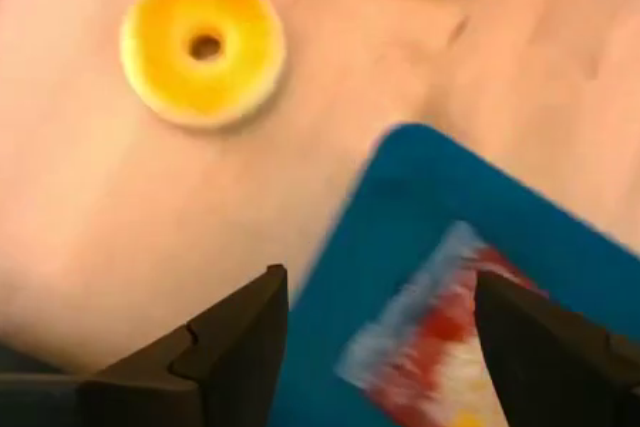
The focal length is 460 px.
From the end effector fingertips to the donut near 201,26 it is 190 mm.
